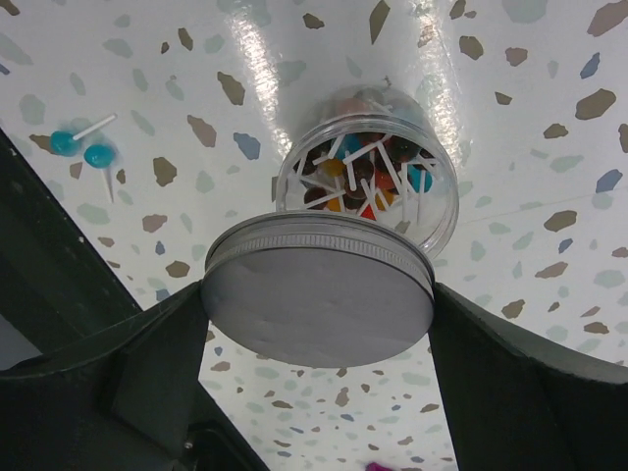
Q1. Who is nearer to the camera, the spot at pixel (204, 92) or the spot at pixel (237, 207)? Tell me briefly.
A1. Looks like the spot at pixel (204, 92).

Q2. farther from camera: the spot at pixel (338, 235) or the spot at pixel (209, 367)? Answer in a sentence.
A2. The spot at pixel (209, 367), it's more distant.

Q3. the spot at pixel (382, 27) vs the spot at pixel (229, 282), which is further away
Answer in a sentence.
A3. The spot at pixel (382, 27) is farther.

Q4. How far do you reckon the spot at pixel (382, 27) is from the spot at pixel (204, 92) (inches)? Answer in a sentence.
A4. That's roughly 3.8 in.

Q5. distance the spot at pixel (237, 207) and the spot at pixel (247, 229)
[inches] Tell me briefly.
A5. Roughly 5.1 in.

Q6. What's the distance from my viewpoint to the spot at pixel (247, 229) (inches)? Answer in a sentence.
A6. The depth is 4.8 in.

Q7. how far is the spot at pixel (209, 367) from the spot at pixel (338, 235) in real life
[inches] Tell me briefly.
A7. Somewhere around 10.9 in.

